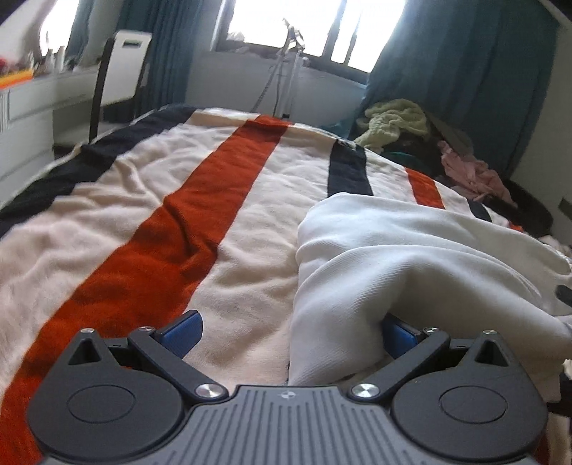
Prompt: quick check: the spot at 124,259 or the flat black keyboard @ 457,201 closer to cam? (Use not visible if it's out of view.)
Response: not visible

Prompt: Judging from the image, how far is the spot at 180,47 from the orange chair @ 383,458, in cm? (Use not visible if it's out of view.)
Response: not visible

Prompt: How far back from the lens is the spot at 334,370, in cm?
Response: 12.0 centimeters.

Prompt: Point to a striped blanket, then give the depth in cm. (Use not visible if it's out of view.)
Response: 221,185, 32.9 centimeters

